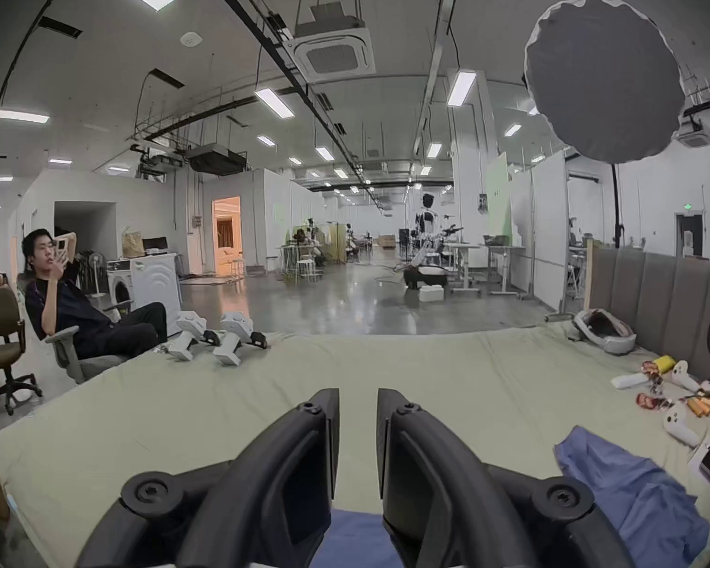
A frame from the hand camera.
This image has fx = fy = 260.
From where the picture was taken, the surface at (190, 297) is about 450.6 cm away.
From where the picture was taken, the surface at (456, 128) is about 525.7 cm away.
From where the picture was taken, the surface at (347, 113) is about 616.8 cm away.
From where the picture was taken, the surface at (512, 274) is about 389.4 cm away.
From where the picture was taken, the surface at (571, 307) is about 267.7 cm away.
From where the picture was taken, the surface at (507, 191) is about 334.2 cm away.
